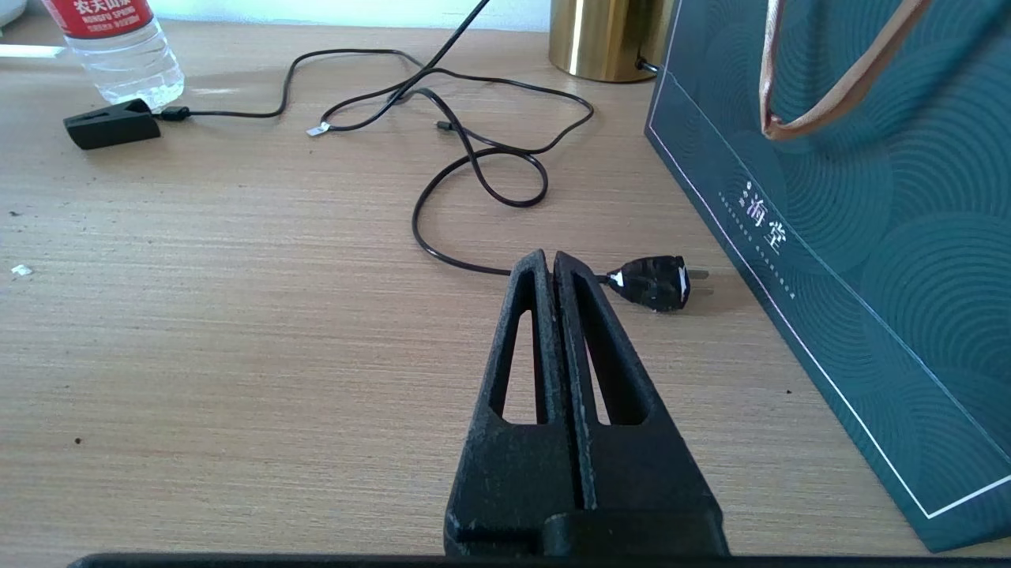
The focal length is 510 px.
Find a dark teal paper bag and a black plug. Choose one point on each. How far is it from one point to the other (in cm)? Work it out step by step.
Dark teal paper bag: pixel (870, 236), depth ≈ 22.3 cm
Black plug: pixel (655, 281), depth ≈ 28.9 cm
Gap in the image plane ≈ 7.8 cm
Depth gap = 28.9 - 22.3 = 6.6 cm
Total distance = √(gap in the image plane² + depth gap²) = √(7.8² + 6.6²) = 10.2 cm
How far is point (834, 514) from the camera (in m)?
0.225
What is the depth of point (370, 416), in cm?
25.0
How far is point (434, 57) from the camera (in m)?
0.503
